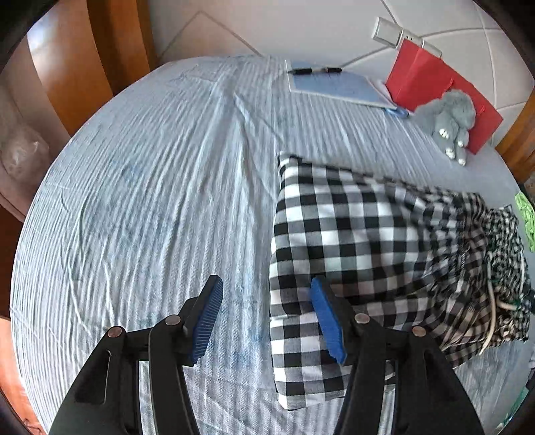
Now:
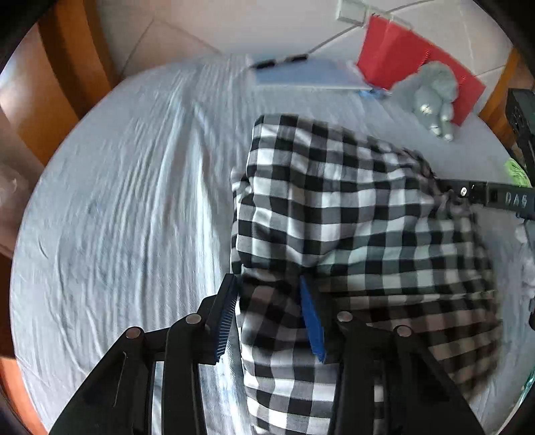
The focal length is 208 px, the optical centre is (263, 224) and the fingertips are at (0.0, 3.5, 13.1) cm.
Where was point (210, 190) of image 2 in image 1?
[249, 174]
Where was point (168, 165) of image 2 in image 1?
[208, 144]
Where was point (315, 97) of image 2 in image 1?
[345, 109]
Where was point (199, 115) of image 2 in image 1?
[240, 107]
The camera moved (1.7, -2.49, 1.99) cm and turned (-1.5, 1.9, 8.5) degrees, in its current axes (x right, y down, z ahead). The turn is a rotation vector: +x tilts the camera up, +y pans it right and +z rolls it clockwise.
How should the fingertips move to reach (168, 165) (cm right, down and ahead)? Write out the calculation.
Same point in image 1: (208, 144)
Lens distortion: too large to triangulate
Estimated depth ≈ 19.8 cm
Right of the camera ≈ -10.1 cm
Down from the camera ≈ -6.4 cm
From the fingertips = (right, down, depth) − fingertips = (-10.1, -6.4, 19.8) − (0.0, 3.5, 13.1) = (-10.1, -9.9, 6.7) cm
Between the fingers? no
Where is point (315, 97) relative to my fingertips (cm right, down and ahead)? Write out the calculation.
Same point in image 1: (345, 109)
Lens distortion: too large to triangulate
Estimated depth ≈ 25.3 cm
Right of the camera ≈ 7.6 cm
Down from the camera ≈ -18.4 cm
From the fingertips = (right, down, depth) − fingertips = (7.6, -18.4, 25.3) − (0.0, 3.5, 13.1) = (7.6, -21.9, 12.2) cm
Between the fingers? no
